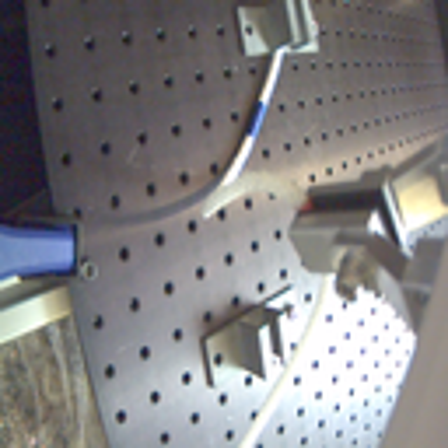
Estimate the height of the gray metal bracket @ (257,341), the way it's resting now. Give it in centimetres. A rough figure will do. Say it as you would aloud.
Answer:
three centimetres
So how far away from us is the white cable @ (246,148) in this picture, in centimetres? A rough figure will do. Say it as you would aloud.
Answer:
twenty-six centimetres
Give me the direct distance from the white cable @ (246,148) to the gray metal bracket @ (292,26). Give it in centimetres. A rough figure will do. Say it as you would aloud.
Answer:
eight centimetres
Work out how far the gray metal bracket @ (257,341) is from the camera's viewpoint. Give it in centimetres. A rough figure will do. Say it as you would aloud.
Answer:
twenty-four centimetres
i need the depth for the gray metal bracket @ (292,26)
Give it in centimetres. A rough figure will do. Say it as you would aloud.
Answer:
twenty-six centimetres
